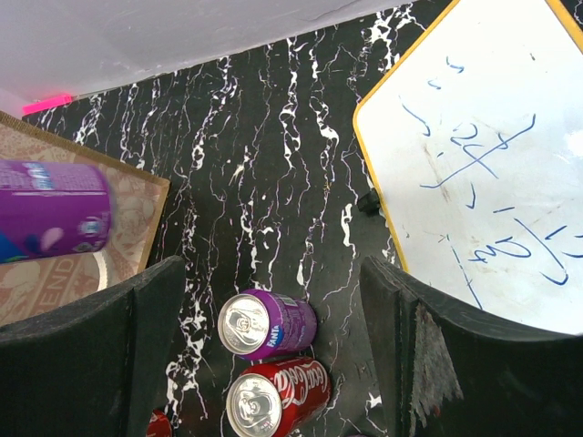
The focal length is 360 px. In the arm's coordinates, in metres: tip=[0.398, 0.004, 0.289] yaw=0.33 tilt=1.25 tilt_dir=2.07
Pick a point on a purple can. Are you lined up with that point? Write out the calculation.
Purple can: at (261, 323)
Spot straight below the gripper: (394, 310)
Error right in the image ≈ -0.097 m
Error up in the image ≈ -0.015 m
Image right, in the arm's axes = (cos(yaw), sin(yaw)) = (cos(0.33), sin(0.33)) = (0.946, 0.324)
Image up, in the arm's axes = (-sin(yaw), cos(yaw)) = (-0.324, 0.946)
Move = error right * image right + error up * image up = -0.097 * (0.946, 0.324) + (-0.015) * (-0.324, 0.946) = (-0.087, -0.046) m
Target = tip + move = (0.398, 0.004) + (-0.087, -0.046) = (0.311, -0.042) m
Distance to move = sqrt((-0.087)^2 + (-0.046)^2) = 0.098 m
Lined up (within 0.02 m)? 0.098 >= 0.02, so no
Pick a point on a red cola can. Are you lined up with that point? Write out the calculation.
Red cola can: at (276, 395)
Spot straight below the gripper: (394, 310)
Error right in the image ≈ -0.083 m
Error up in the image ≈ -0.074 m
Image right, in the arm's axes = (cos(yaw), sin(yaw)) = (cos(0.33), sin(0.33)) = (0.946, 0.324)
Image up, in the arm's axes = (-sin(yaw), cos(yaw)) = (-0.324, 0.946)
Move = error right * image right + error up * image up = -0.083 * (0.946, 0.324) + (-0.074) * (-0.324, 0.946) = (-0.055, -0.097) m
Target = tip + move = (0.398, 0.004) + (-0.055, -0.097) = (0.343, -0.093) m
Distance to move = sqrt((-0.055)^2 + (-0.097)^2) = 0.112 m
Lined up (within 0.02 m)? 0.112 >= 0.02, so no
